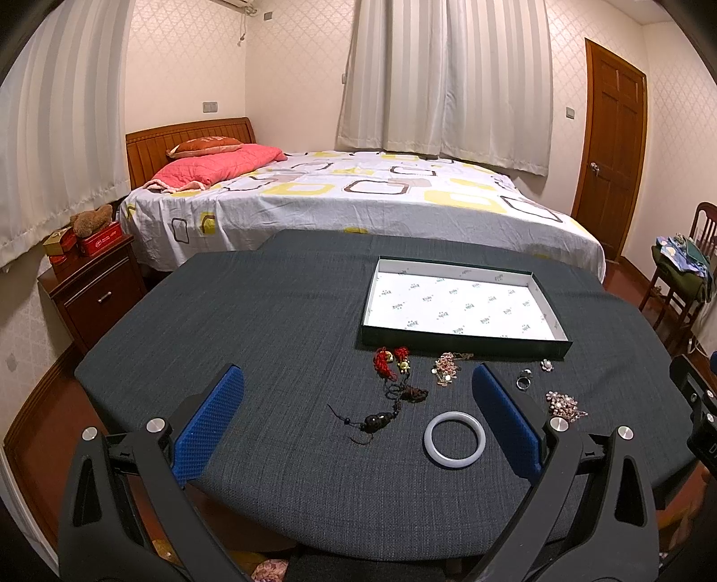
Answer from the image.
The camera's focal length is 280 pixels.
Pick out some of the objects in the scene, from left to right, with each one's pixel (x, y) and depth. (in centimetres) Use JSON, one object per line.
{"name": "red pillow", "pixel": [203, 146], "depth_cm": 118.3}
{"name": "red pillow", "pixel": [209, 170], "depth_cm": 110.7}
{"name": "bed", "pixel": [372, 192], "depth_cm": 85.9}
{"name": "red string bracelet", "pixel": [381, 357], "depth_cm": 34.7}
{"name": "red string bracelet", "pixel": [401, 353], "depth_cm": 35.5}
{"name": "pink beaded jewelry", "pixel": [445, 369], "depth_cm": 33.8}
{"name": "white bangle bracelet", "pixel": [462, 417], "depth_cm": 27.2}
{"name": "white box tray", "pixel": [482, 311], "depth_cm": 44.2}
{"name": "pink beaded jewelry", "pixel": [564, 406], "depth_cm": 25.8}

